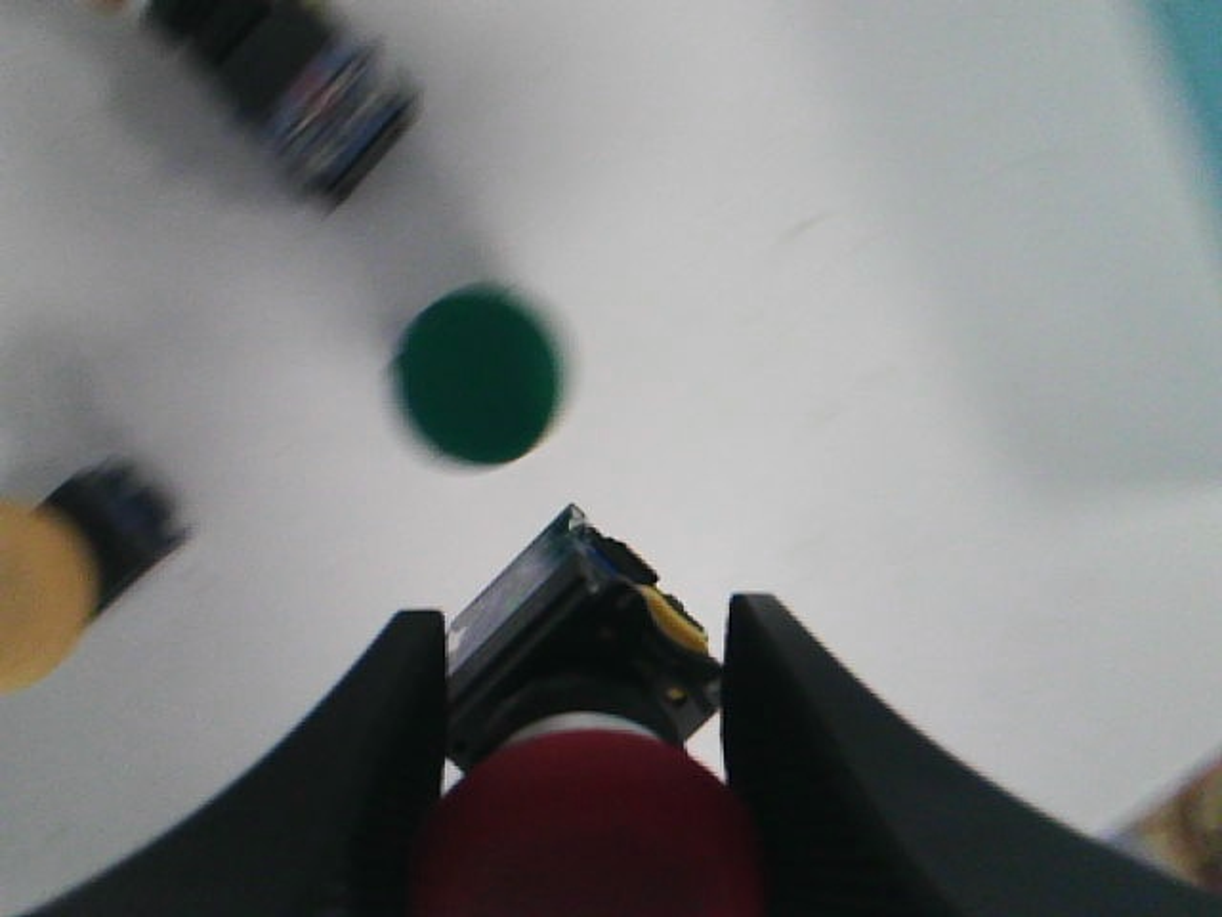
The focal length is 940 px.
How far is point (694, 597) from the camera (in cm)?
29.2
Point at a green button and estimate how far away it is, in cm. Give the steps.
Location: (478, 363)
Opposite edges: (432, 307), (527, 450)
Apparent size = sqrt((527 - 432)**2 + (450 - 307)**2) = 172 px
True size ~ 3.7 cm
Distance from the camera = focal length * true size / apparent size = 940 * 3.7 / 172 = 20.2 cm
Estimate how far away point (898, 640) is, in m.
0.31
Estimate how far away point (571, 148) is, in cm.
27.9
